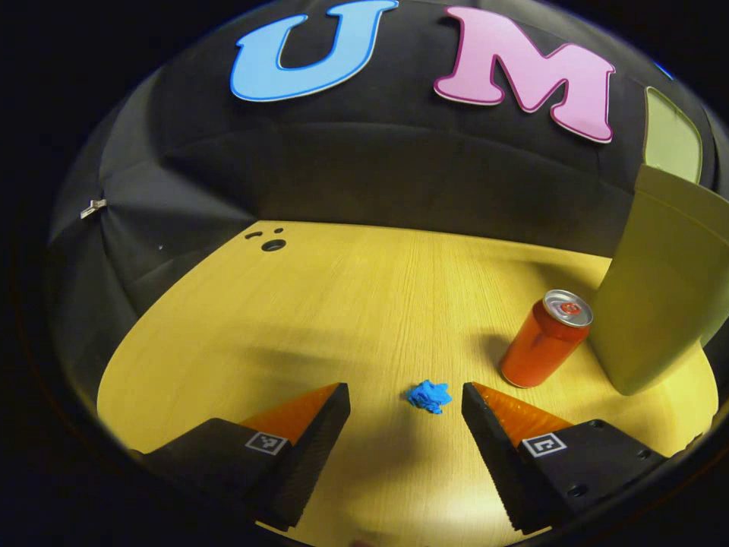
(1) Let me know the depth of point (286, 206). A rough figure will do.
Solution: 52 cm
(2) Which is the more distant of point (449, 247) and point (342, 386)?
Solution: point (449, 247)
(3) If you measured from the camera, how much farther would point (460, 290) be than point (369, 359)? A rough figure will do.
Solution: 10 cm
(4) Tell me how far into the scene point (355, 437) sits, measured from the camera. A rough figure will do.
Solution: 18 cm
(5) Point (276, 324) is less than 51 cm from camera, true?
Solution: yes
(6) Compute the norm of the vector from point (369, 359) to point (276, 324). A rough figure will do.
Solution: 14 cm
